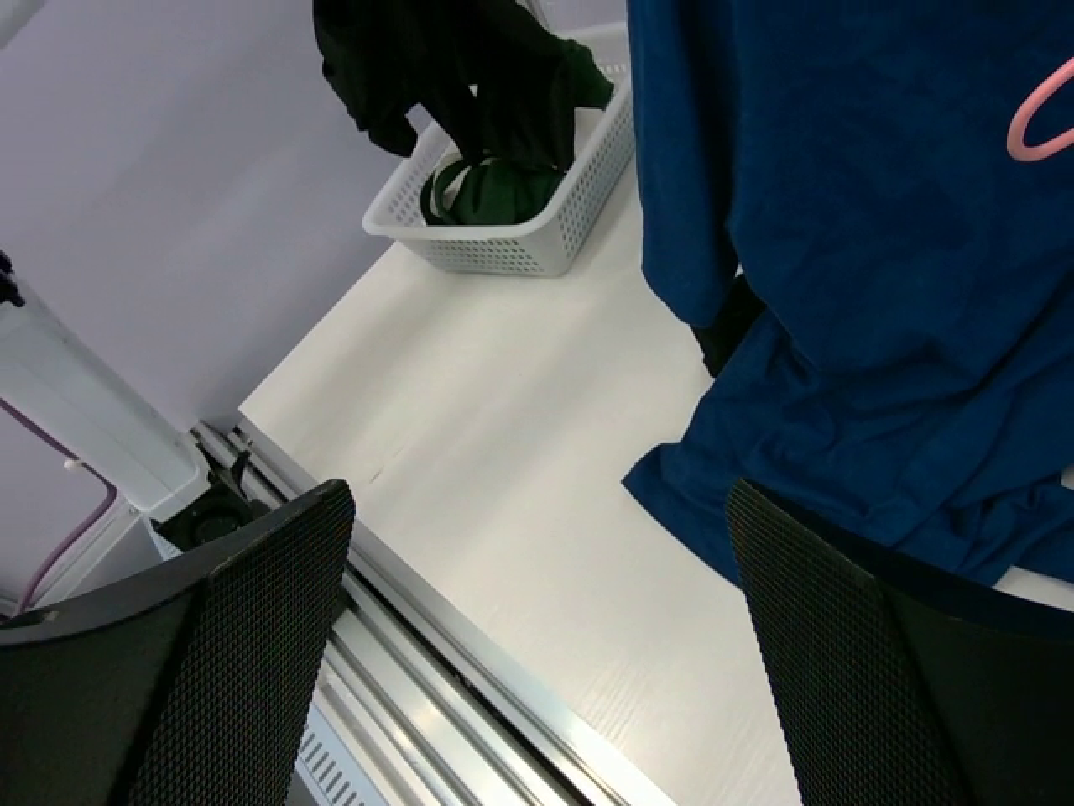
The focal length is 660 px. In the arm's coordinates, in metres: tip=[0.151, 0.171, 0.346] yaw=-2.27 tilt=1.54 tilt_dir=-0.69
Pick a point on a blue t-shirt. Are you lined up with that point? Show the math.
Blue t-shirt: at (823, 138)
Spot straight below the gripper: (769, 761)
Error right in the picture ≈ 0.112 m
Error up in the picture ≈ 0.229 m
Picture right, in the arm's axes = (cos(yaw), sin(yaw)) = (cos(-2.27), sin(-2.27)) = (-0.644, -0.765)
Picture up, in the arm's axes = (-sin(yaw), cos(yaw)) = (0.765, -0.644)
Move = error right × picture right + error up × picture up = 0.112 × (-0.644, -0.765) + 0.229 × (0.765, -0.644) = (0.103, -0.233) m
New position = tip + move = (0.151, 0.171) + (0.103, -0.233) = (0.254, -0.062) m
Length of the move = √(0.103² + (-0.233)²) = 0.255 m
Lined up (within 0.02 m)? 0.255 ≥ 0.02, so no
